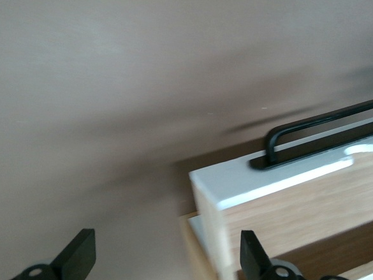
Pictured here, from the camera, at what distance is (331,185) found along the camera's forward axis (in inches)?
12.00

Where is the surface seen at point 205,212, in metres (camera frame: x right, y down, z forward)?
(0.021, 0.080, 0.270)

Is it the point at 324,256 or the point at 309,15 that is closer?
the point at 324,256

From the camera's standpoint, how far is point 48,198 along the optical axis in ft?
1.138

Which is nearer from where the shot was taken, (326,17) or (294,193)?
(294,193)

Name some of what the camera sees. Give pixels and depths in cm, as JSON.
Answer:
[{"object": "handle", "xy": [322, 120], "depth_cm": 27.6}, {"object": "drawer", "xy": [283, 177], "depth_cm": 24.1}]

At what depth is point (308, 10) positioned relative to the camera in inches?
15.49

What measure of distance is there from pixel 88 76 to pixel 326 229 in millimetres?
372

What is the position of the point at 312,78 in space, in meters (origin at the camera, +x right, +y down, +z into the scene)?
(0.218, -0.106, 0.426)

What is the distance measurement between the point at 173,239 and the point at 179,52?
306mm

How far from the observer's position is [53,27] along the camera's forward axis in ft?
0.981

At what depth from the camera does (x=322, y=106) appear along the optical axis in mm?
446

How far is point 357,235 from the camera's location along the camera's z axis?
0.329m

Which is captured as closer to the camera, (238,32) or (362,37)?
(238,32)

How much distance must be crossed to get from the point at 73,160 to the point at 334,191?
34.9cm

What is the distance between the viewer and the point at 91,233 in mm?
146

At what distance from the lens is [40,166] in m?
0.334

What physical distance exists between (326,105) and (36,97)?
465 mm
